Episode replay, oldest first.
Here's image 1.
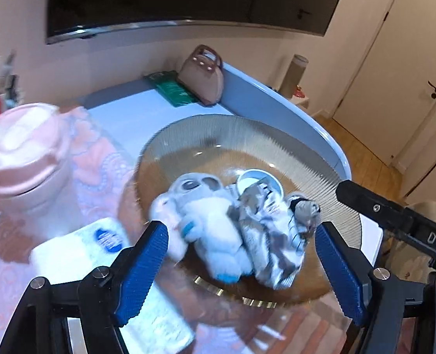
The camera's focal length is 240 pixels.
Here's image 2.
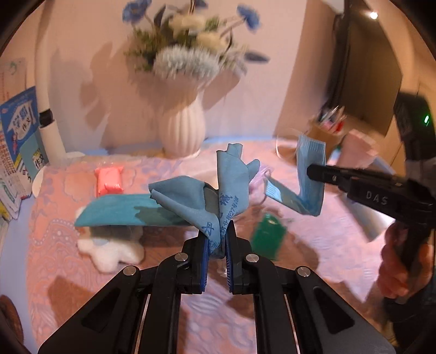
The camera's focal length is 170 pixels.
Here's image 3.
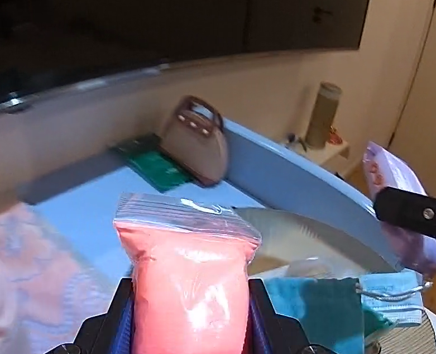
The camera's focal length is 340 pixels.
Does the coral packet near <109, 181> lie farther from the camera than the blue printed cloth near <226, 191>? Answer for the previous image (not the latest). yes
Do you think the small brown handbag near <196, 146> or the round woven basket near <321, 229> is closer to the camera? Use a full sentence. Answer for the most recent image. Of the small brown handbag near <196, 146> and the round woven basket near <321, 229>, nearest the camera position is the round woven basket.
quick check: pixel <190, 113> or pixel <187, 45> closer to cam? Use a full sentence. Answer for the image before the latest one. Out of pixel <190, 113> and pixel <187, 45>, closest to the camera is pixel <187, 45>.
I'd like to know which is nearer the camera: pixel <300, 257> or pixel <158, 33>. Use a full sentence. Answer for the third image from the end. Between pixel <300, 257> and pixel <158, 33>, the lens is nearest to pixel <300, 257>.
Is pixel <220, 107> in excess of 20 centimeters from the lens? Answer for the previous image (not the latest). yes
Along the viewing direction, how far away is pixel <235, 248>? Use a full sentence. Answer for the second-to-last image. In camera coordinates, pixel <235, 248> has a depth of 8.6 centimeters.
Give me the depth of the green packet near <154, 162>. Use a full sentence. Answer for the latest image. Seen from the camera, the green packet near <154, 162> lies at a depth of 49.9 centimeters.
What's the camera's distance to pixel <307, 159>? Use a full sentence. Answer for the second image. From where the picture was taken, pixel <307, 159> is about 17.3 centimeters away.
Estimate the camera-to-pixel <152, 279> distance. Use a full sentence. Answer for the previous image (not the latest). Pixel <152, 279> has a depth from the camera of 6.3 centimeters.
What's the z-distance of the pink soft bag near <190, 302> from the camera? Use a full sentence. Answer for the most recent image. Looking through the camera, the pink soft bag near <190, 302> is about 9.7 centimeters away.
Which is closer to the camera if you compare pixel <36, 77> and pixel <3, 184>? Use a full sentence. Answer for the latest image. Comparing pixel <36, 77> with pixel <3, 184>, the nearer to the camera is pixel <36, 77>.
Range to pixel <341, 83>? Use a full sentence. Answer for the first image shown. Looking through the camera, pixel <341, 83> is about 176.8 centimeters away.
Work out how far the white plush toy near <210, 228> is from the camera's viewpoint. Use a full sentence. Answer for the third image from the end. Seen from the camera, the white plush toy near <210, 228> lies at a depth of 21.7 centimeters.
